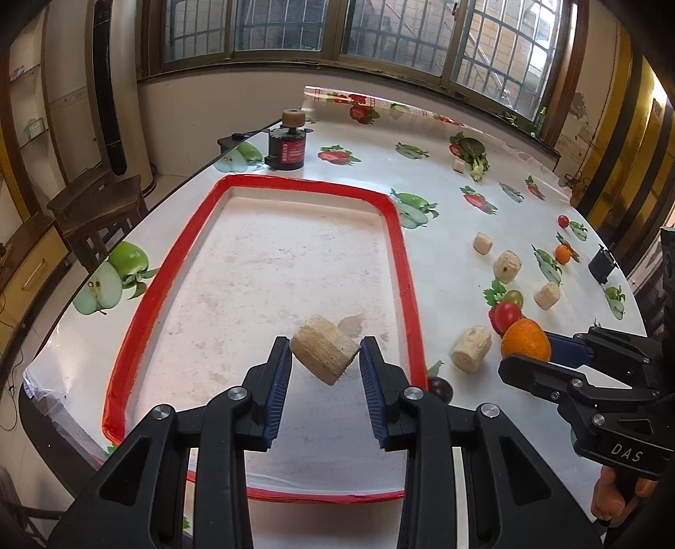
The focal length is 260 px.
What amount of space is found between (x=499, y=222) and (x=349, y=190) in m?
0.28

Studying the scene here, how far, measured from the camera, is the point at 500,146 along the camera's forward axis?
51.5 cm

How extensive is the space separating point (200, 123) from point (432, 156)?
1.57 meters

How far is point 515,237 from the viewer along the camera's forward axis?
0.34 metres

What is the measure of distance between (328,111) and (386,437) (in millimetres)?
665

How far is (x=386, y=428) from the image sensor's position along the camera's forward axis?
6.9 centimetres

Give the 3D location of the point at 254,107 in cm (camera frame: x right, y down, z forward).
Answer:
(-41.4, -99.9, 126.3)

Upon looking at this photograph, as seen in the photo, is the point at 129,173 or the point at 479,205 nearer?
the point at 479,205

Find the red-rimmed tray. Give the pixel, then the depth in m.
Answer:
[405,270], 0.222 m

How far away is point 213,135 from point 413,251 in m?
1.70

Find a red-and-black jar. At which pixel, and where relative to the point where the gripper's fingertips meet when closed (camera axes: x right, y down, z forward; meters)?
(289,148), offset (-0.051, -0.222, 0.213)

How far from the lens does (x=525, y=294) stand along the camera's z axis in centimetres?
26.2

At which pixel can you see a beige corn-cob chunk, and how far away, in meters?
(323,349), 0.109 meters

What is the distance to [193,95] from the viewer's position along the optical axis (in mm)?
1214

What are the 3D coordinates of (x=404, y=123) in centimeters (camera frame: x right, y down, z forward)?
(19.9, -38.3, 54.7)

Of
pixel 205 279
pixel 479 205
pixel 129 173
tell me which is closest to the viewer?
pixel 205 279

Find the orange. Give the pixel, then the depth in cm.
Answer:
(525, 340), 11.3 cm

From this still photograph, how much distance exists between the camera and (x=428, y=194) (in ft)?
1.24

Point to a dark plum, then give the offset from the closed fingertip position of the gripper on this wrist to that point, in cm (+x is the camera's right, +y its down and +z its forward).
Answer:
(439, 387), offset (8.1, 4.3, 2.9)

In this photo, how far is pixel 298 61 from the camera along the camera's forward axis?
40.93 inches

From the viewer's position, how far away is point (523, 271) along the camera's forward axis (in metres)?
0.29
